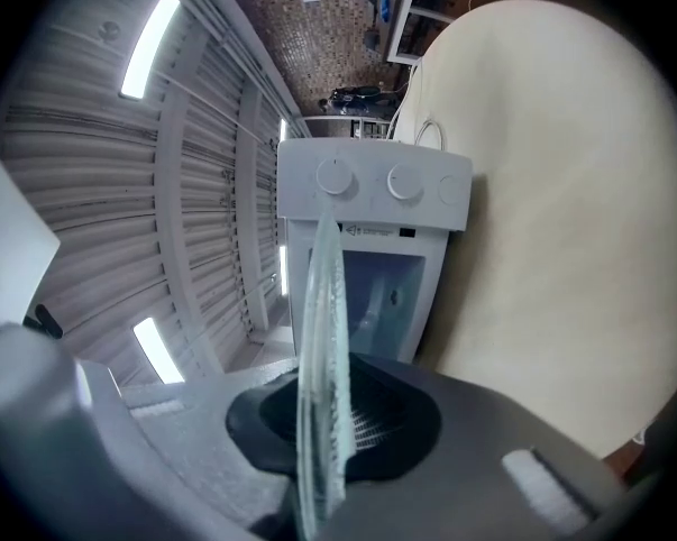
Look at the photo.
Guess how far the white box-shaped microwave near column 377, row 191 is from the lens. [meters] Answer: 0.17m.
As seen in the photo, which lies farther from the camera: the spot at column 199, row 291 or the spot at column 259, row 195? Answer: The spot at column 259, row 195.
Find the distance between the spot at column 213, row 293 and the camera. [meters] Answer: 2.14m.
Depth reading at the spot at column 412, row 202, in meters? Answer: 0.17m.
